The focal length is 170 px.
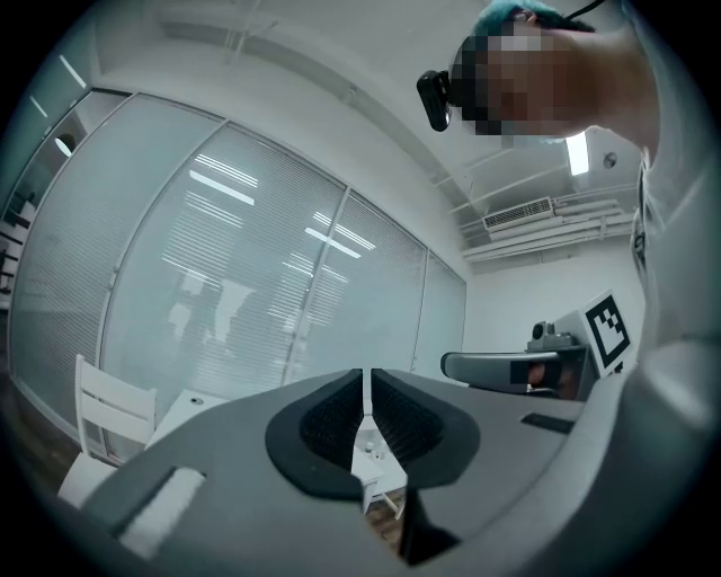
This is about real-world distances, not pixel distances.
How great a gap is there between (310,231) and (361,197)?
56.7 cm

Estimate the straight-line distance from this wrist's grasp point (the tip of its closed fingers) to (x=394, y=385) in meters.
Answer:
0.024

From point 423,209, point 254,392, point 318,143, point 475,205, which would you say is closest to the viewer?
point 254,392

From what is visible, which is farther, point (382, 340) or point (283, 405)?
point (382, 340)

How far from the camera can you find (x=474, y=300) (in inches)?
87.11

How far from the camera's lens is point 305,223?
40.56 inches

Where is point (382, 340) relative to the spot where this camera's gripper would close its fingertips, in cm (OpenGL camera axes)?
(15.3, -36.3, -118.0)

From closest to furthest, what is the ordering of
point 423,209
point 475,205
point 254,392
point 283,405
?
point 283,405
point 254,392
point 423,209
point 475,205

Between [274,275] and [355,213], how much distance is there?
0.776m

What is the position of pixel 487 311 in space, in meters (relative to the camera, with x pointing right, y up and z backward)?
(1.734, -0.330, -2.033)

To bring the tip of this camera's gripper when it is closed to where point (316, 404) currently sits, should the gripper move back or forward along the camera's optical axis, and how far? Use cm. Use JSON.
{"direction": "back", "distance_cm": 4.7}

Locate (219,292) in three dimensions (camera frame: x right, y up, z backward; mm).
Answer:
(-731, -24, -722)

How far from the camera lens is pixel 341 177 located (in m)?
1.208

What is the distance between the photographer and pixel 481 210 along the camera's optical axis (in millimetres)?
2064

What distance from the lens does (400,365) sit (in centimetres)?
137.0

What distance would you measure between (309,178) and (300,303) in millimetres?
878

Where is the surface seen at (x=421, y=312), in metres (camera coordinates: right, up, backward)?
(0.586, -0.244, -1.598)

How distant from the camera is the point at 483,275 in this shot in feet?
7.337

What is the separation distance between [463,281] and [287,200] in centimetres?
235.8

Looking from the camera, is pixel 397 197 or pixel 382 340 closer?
pixel 382 340

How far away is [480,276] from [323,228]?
237.2 cm

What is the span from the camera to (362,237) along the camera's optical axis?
128.4cm

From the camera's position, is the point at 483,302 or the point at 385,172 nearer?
the point at 385,172

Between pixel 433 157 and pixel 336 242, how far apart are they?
1783 mm

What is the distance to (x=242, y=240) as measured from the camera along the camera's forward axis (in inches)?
31.76

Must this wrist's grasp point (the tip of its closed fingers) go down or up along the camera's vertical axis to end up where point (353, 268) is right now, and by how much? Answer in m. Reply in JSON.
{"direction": "up", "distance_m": 0.190}

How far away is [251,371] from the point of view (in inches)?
30.43
